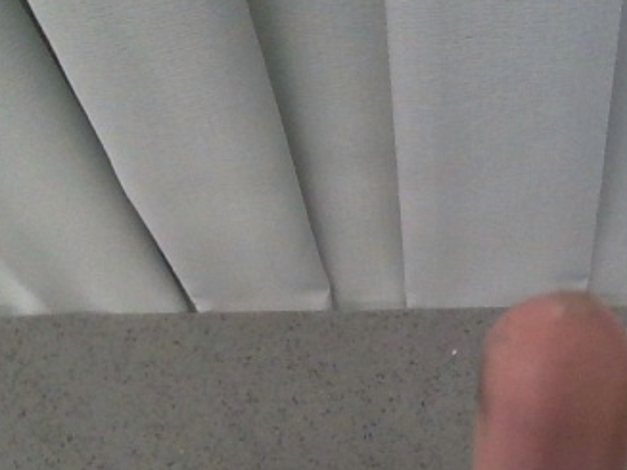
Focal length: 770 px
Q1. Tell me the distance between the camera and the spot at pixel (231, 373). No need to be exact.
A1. About 42 cm.

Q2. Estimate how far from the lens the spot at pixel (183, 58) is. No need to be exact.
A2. About 30 cm.

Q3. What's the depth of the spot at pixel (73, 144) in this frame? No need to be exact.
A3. About 35 cm.

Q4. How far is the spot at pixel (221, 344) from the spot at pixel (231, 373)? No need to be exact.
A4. About 2 cm.

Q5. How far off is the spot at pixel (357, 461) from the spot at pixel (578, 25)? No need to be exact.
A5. About 22 cm.

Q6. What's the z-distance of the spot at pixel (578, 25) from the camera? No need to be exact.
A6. About 28 cm.

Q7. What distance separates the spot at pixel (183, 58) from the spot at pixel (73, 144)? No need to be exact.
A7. About 8 cm.

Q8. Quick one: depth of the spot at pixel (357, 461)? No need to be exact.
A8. About 37 cm.

